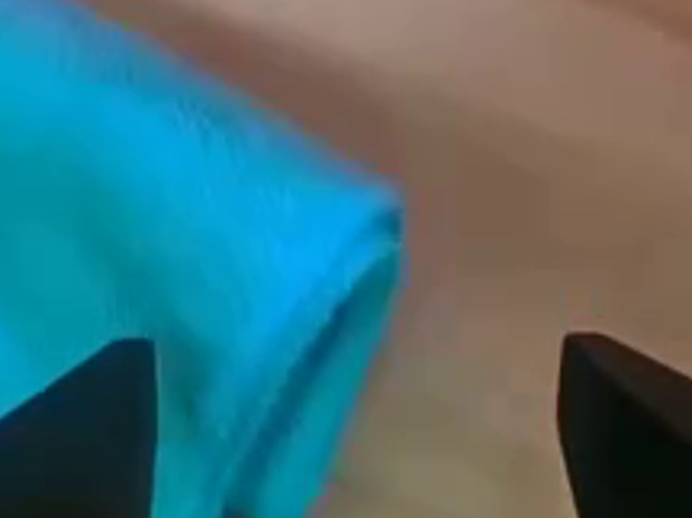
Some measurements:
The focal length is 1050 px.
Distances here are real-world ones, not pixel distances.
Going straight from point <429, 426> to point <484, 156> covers four centimetres.
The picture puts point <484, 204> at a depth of twelve centimetres.
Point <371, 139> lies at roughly twelve centimetres from the camera.
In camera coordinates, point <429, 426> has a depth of thirteen centimetres.
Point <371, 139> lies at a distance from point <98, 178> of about four centimetres.
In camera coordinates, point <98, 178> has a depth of thirteen centimetres.
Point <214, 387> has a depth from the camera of thirteen centimetres.
